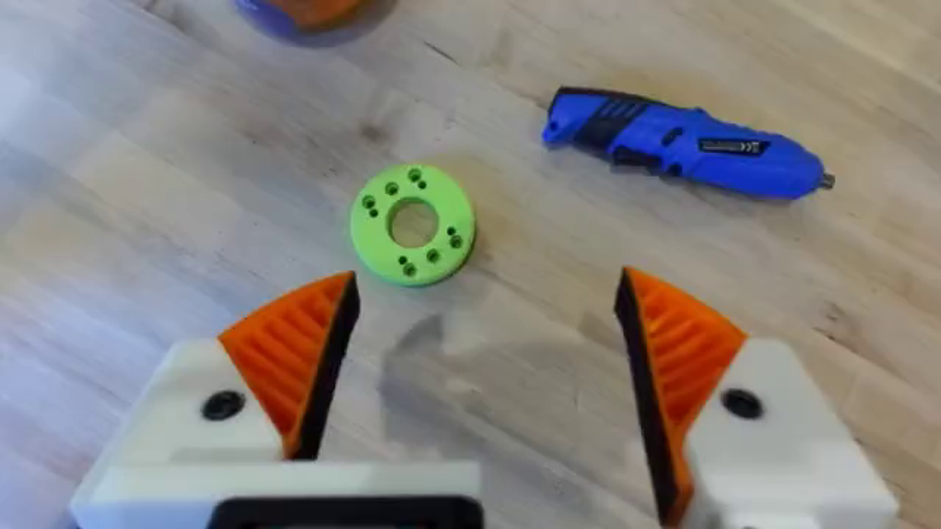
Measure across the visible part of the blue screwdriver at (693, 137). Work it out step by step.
True size ≈ 5.1 cm
Edge pixels: (684, 179), (700, 108)
Size in the image = √((700 − 684)² + (179 − 108)²) = 73 px
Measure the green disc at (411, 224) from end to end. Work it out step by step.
True size ≈ 8.8 cm
Edge pixels: (378, 174), (446, 276)
Size in the image = √((446 − 378)² + (276 − 174)²) = 123 px
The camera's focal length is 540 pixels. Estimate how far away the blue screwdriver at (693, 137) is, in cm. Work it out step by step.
Depth = focal length × true size ÷ size in the image = 540 × 5.1 ÷ 73 = 37.7 cm
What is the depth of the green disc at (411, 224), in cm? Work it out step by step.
Depth = focal length × true size ÷ size in the image = 540 × 8.8 ÷ 123 = 38.6 cm
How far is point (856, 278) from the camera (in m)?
0.409
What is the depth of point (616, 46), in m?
0.430
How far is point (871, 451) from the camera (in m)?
0.392
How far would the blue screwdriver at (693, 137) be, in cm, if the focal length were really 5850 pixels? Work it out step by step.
Depth = focal length × true size ÷ size in the image = 5850 × 5.1 ÷ 73 = 408.7 cm
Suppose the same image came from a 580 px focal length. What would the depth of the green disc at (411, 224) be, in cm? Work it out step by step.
Depth = focal length × true size ÷ size in the image = 580 × 8.8 ÷ 123 = 41.5 cm
